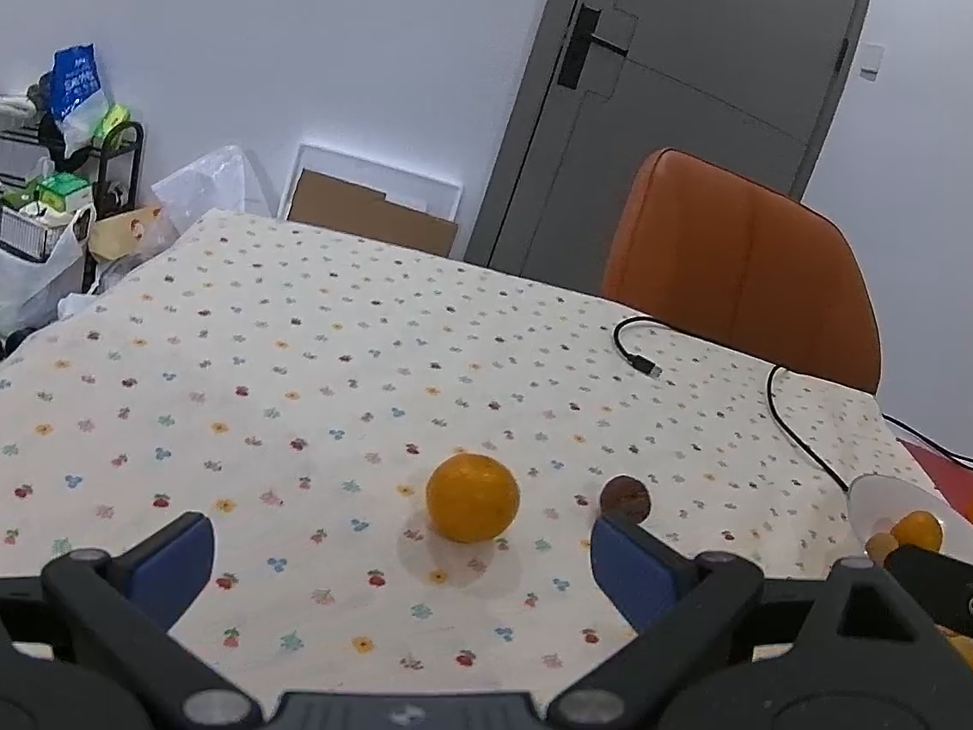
Which side of the round orange citrus fruit located at (471,491), left or right from the camera's view, can a gripper come in from sideways with no risk of bumping the small dark brown fruit located at (624,494)? Left
Along the camera's left-right direction, which way would the small dark brown fruit located at (624,494) have to move to get farther from the round orange citrus fruit located at (471,491): right or left? Right
